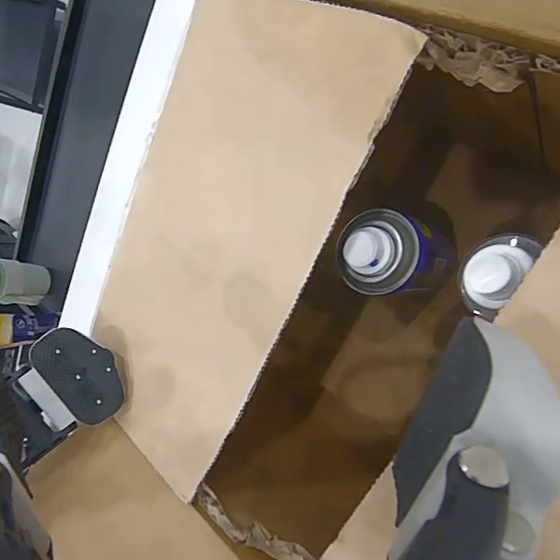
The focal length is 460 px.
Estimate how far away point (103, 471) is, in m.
0.26
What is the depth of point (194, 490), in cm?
24.4
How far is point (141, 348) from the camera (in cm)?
25.8
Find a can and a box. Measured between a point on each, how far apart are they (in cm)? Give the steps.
Can: pixel (387, 251), depth ≈ 21.9 cm
Box: pixel (233, 187), depth ≈ 21.1 cm
Gap across the image ≈ 8.0 cm
Depth gap = 21.9 - 21.1 = 0.8 cm
Total distance = sqrt(gap across the image^2 + depth gap^2) = sqrt(8.0^2 + 0.8^2) = 8.0 cm
